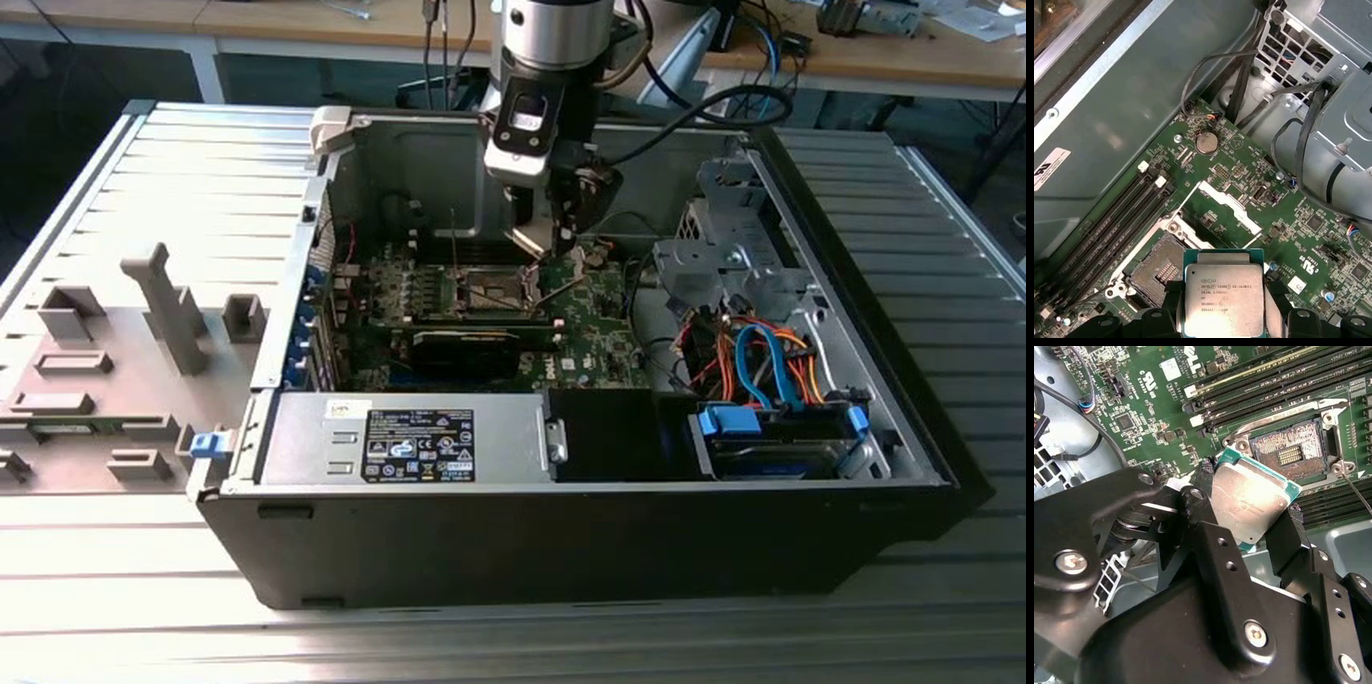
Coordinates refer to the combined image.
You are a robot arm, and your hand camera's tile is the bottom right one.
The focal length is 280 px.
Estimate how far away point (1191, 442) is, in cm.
23.6
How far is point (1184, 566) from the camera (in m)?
0.095
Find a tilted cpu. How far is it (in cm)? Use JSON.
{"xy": [1248, 494], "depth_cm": 14.8}
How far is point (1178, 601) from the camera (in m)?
0.070
